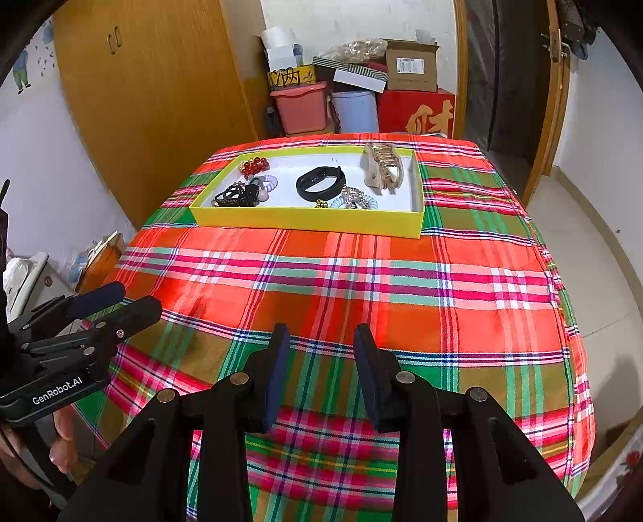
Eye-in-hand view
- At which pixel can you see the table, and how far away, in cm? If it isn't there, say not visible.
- x=362, y=281, 21.3 centimeters
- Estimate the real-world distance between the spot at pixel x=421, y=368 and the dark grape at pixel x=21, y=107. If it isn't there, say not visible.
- not visible
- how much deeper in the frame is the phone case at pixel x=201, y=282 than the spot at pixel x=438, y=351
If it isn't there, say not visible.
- not visible
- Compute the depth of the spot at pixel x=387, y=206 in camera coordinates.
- about 27.2 centimeters
